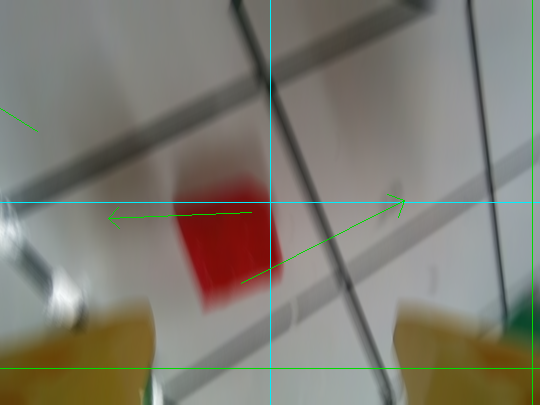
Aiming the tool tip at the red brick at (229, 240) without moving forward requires 1.5 cm to the left and 1.2 cm up.
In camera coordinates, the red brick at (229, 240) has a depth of 11.2 cm.
